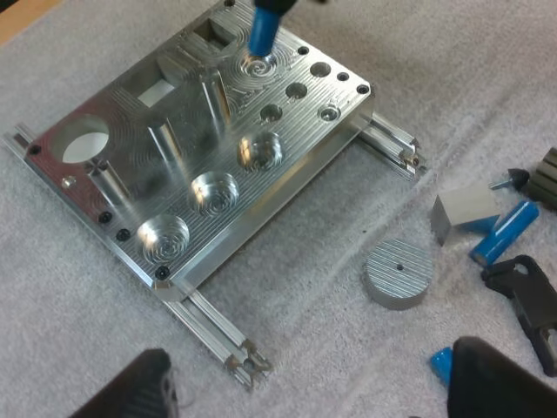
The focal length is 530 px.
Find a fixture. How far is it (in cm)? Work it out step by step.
Position in the image: (217, 174)
Edges: (126, 264), (331, 59)
Size in the image = √((331 - 126)² + (264 - 59)²) = 290 px
Real size ≈ 24.4 cm
Depth = focal length × real size / size in the image = 530 × 24.4 / 290 = 44.6 cm
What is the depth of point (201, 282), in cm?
41.0
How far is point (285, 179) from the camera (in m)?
0.419
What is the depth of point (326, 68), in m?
0.462
